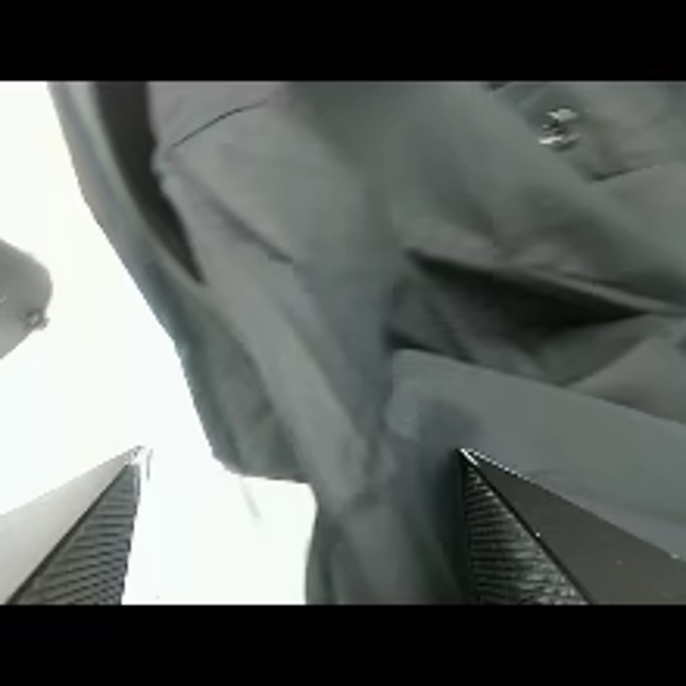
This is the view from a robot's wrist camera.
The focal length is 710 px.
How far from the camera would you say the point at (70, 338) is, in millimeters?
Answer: Estimated at 619 millimeters.
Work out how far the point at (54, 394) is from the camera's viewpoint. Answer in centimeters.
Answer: 59.6 centimeters, roughly.
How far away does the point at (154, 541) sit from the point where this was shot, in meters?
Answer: I'd say 0.462 meters.
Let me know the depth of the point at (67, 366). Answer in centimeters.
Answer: 60.4 centimeters, roughly.
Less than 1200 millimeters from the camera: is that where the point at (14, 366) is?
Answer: Yes.
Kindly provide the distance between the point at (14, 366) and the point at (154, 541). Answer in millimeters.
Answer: It's about 274 millimeters.
